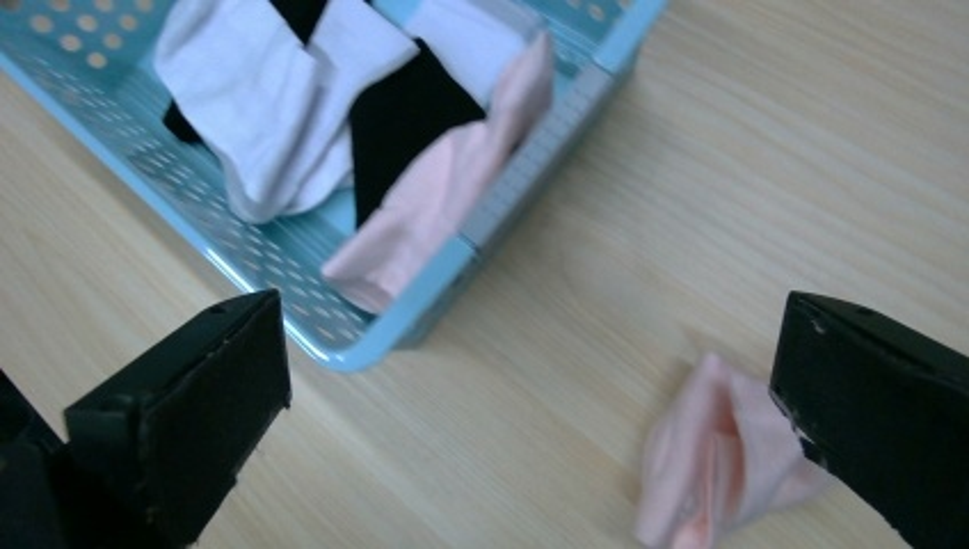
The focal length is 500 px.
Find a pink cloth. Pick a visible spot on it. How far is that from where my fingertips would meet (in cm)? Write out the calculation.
Where the fingertips would meet: at (522, 303), depth ≈ 11.2 cm
Pink cloth: at (382, 257), depth ≈ 23.0 cm
Forward = object depth − fingertip depth = 23.0 − 11.2 = 11.8 cm
Right of the fingertips ≈ -5.5 cm
Down from the fingertips ≈ -1.4 cm
Total distance = √(forward² + right² + down²) = √(11.8² + (-5.5)² + (-1.4)²) = 13.1 cm
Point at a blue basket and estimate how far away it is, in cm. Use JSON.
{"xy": [76, 42], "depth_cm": 28.8}
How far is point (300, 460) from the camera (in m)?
0.254
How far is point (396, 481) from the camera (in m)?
0.244
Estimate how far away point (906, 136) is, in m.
0.232
